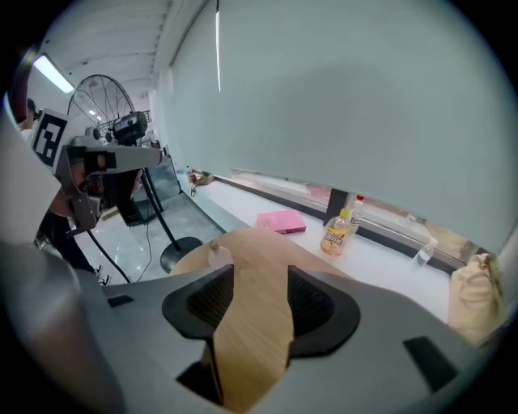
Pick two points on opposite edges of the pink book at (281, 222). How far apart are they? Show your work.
Actual size ~ 25.1 cm
Endpoints: (256, 225), (301, 220)
Size in the image = sqrt((301 - 256)**2 + (225 - 220)**2) = 45 px
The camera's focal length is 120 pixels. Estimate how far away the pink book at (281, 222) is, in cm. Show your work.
Depth = focal length * actual size / size in the image = 120 * 25.1 / 45 = 66.9 cm
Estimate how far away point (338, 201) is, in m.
0.52
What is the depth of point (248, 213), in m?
0.81
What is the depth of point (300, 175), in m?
0.57
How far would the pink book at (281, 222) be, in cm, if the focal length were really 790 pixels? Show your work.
Depth = focal length * actual size / size in the image = 790 * 25.1 / 45 = 440.6 cm
